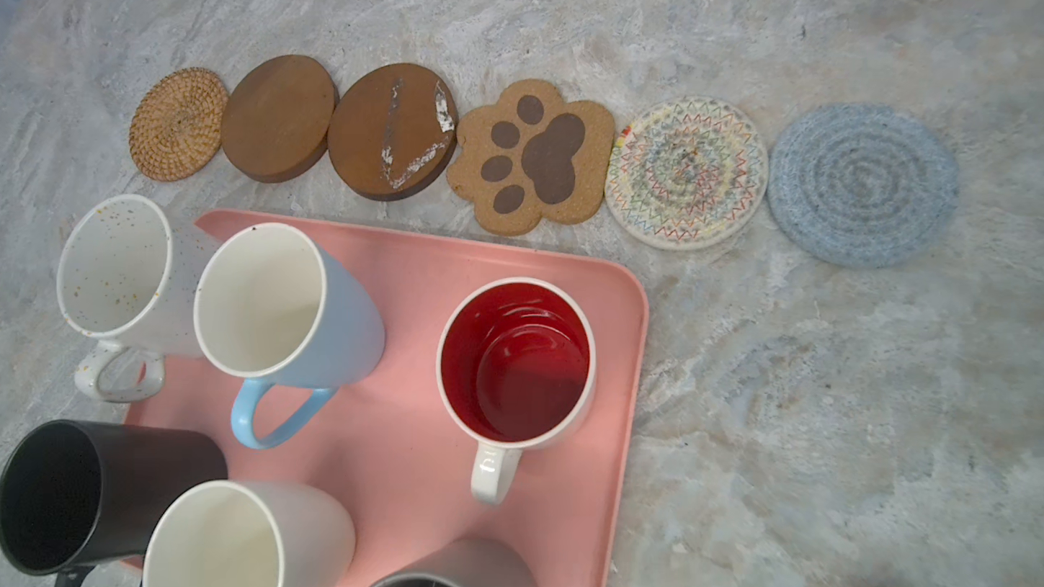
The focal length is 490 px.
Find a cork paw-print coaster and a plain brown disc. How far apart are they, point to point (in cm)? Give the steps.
Cork paw-print coaster: pixel (529, 171), depth: about 36.8 cm
Plain brown disc: pixel (279, 110), depth: about 42.6 cm
Difference across the image: about 22.6 cm
Depth difference = 42.6 - 36.8 = 5.8 cm
Total distance = sqrt(difference across the image^2 + depth difference^2) = sqrt(22.6^2 + 5.8^2) = 23.3 cm
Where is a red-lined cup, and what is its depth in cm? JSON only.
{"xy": [514, 356], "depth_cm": 33.0}
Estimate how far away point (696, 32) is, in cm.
36.6
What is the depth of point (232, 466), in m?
0.37
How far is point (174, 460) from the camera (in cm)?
32.7
